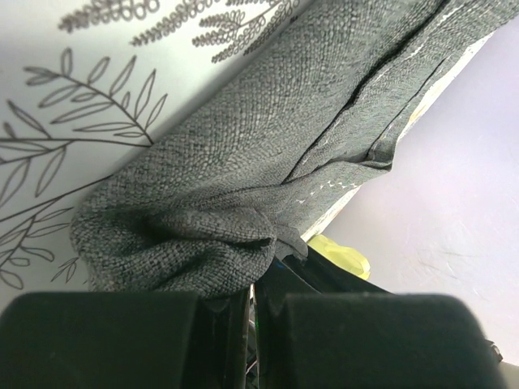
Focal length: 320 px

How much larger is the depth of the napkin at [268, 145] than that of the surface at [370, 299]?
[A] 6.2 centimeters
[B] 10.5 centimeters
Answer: A
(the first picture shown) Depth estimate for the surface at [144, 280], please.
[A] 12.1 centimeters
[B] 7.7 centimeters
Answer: B
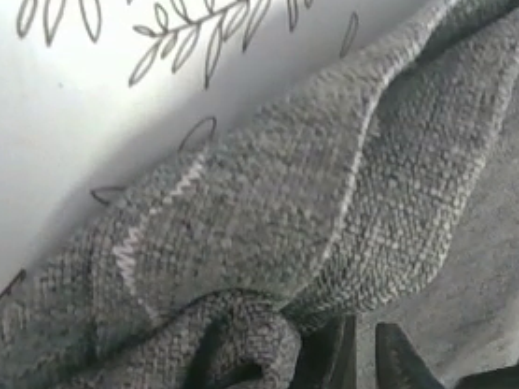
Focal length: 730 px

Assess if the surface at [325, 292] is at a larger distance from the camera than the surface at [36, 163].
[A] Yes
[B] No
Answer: A
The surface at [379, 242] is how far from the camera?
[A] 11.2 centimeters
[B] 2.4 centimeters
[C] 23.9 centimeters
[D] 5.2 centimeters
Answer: A
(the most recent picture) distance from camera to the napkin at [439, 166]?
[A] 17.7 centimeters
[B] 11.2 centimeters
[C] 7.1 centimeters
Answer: B
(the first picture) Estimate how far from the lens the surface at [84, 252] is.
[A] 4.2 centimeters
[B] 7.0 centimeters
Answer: B
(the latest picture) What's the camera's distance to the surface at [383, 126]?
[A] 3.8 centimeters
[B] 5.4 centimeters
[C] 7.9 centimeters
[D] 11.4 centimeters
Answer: D
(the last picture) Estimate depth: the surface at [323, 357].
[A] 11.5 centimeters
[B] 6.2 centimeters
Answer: A
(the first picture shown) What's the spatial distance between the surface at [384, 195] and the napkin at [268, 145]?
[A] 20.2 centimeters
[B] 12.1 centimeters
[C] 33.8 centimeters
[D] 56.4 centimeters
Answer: D
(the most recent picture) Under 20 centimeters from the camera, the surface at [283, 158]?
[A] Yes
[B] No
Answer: A
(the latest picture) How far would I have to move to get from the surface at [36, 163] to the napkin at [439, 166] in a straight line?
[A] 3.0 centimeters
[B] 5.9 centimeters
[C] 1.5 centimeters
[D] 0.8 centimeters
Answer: B
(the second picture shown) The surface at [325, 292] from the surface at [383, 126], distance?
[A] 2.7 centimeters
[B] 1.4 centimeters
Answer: A
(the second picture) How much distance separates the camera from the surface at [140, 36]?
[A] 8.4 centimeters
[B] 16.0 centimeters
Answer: A
